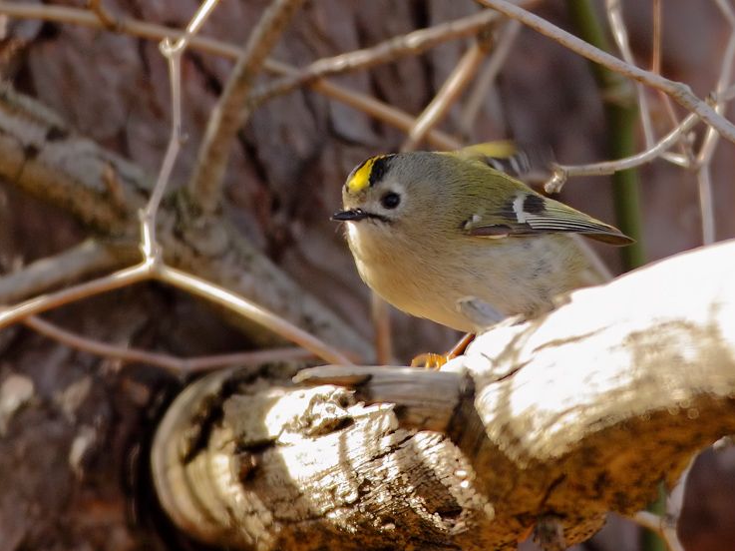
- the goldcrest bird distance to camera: 37 cm
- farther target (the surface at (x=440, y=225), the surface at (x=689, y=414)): the surface at (x=440, y=225)
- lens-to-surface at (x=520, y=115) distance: 46 cm
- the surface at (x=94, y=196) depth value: 36 cm
